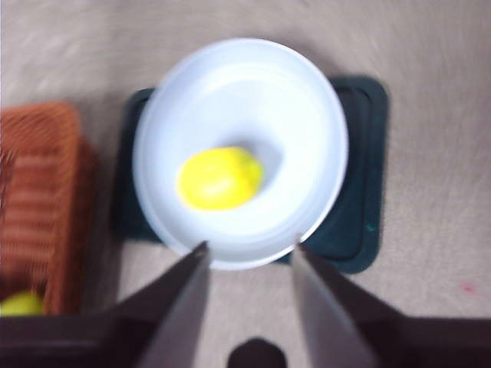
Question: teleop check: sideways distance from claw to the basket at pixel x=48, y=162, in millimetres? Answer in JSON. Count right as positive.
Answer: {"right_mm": -240}

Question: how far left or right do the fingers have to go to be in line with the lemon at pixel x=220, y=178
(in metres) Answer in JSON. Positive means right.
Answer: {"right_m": -0.024}

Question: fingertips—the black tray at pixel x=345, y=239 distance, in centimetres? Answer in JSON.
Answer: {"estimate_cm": 16.8}

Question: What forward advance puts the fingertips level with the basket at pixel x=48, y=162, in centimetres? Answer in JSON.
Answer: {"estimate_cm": 28.8}

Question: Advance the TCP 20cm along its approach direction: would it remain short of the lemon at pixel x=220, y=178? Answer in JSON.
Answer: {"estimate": false}

